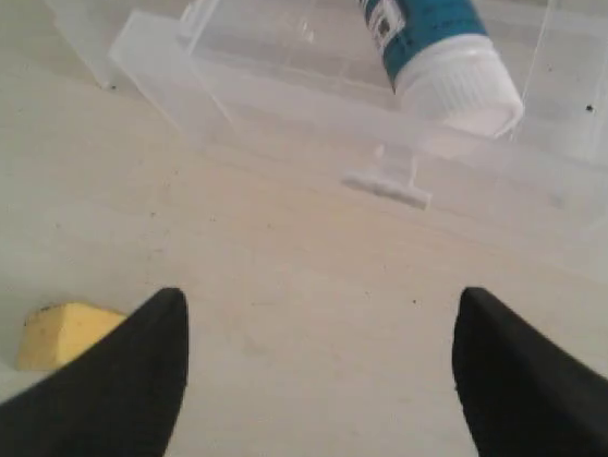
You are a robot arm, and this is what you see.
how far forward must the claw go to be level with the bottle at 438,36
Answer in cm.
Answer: Roughly 15.4 centimeters.
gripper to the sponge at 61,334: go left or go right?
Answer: I'm going with left.
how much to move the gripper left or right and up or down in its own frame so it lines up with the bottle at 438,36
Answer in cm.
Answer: The sideways and vertical offset from the gripper's axis to the bottle at 438,36 is 5.4 centimeters to the right and 4.8 centimeters up.
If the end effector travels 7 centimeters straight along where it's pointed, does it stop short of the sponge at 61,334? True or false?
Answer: True.
